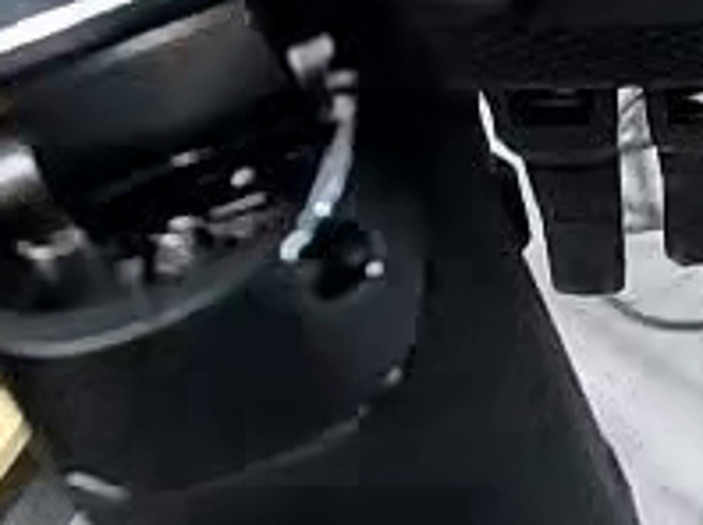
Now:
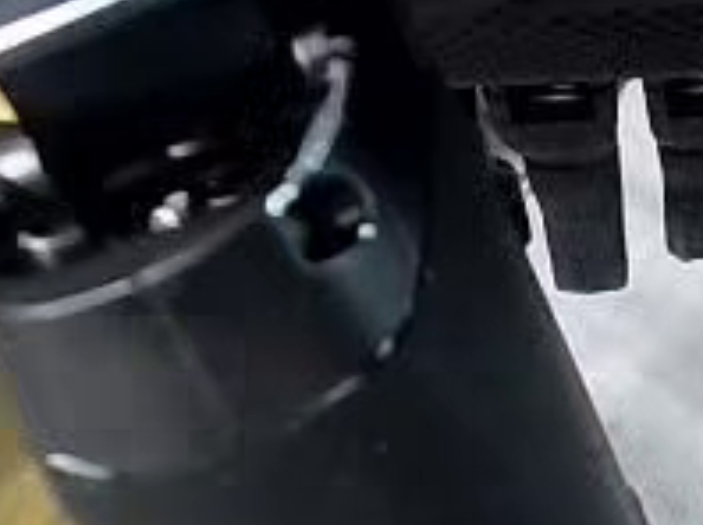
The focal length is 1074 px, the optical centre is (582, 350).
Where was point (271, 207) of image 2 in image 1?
moved
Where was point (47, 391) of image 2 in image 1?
on the gripper
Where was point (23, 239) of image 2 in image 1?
on the gripper
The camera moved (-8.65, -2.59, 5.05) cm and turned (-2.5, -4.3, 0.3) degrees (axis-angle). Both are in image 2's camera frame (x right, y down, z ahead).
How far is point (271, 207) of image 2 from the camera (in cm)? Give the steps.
Same point in image 1: it moved, so can't triangulate
Depth by eye ≈ 6.4 cm
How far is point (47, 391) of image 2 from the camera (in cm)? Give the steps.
Same point in image 1: it moves with the camera, so can't triangulate
Depth by eye ≈ 6.8 cm
